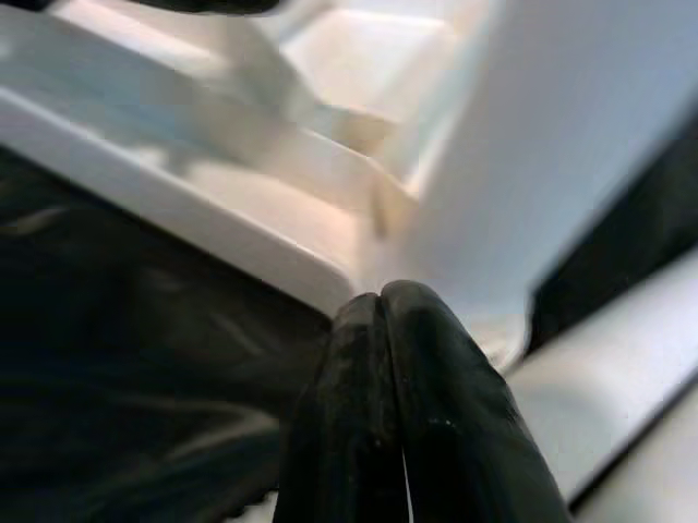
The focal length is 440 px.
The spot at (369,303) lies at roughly 7.2cm from the camera.
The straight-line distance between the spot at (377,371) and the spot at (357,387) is 0.7cm.
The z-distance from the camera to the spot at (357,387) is 6.1cm.
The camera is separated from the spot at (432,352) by 6.9cm.
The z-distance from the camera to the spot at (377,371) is 6.7cm.
